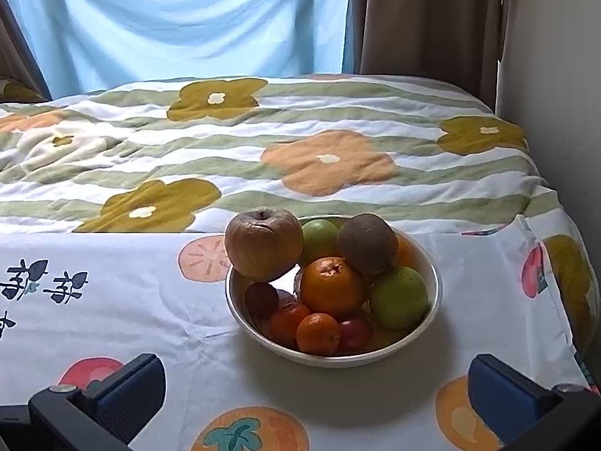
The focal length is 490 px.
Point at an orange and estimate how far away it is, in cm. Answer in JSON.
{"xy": [333, 287], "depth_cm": 41.3}
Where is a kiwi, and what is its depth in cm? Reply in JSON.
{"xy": [369, 245], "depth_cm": 41.7}
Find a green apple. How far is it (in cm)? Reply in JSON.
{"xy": [399, 298], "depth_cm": 40.8}
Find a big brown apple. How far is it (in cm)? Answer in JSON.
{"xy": [264, 243], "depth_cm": 41.1}
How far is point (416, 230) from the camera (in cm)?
83.4
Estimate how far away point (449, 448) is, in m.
0.34
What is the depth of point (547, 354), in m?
0.37
